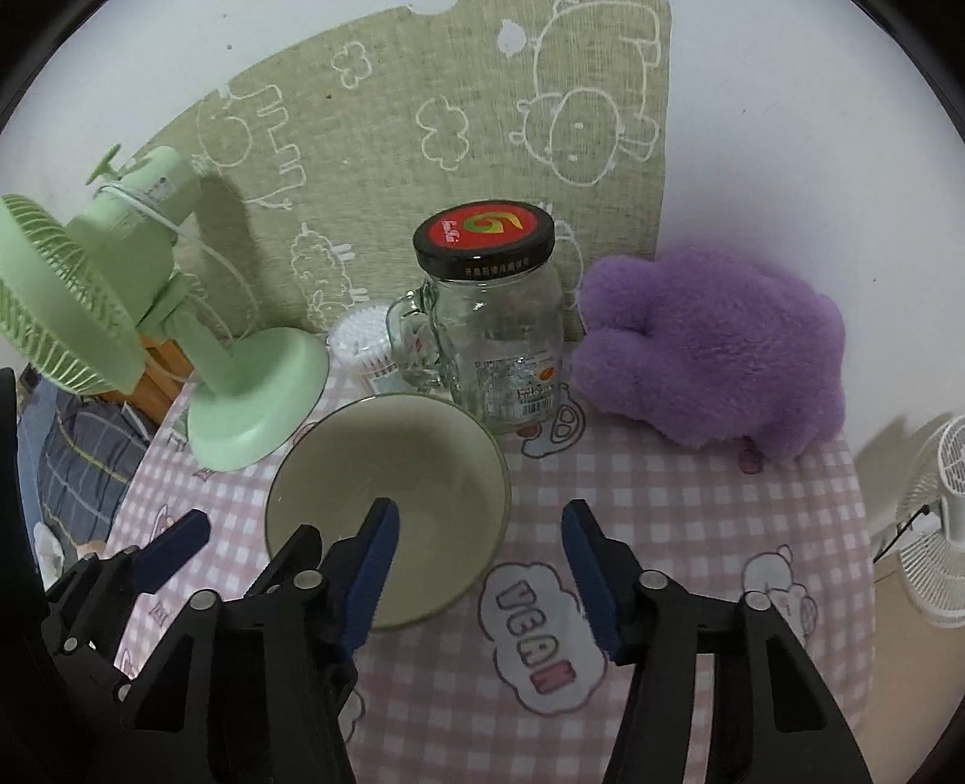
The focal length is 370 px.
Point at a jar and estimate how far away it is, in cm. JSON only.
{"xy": [480, 330], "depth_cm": 18.7}
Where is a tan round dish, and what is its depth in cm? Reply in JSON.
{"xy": [417, 450], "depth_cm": 20.0}
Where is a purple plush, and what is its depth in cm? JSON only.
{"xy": [705, 347], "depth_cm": 19.2}
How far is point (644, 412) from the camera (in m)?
0.225
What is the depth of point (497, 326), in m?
0.185
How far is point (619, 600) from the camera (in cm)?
6.9
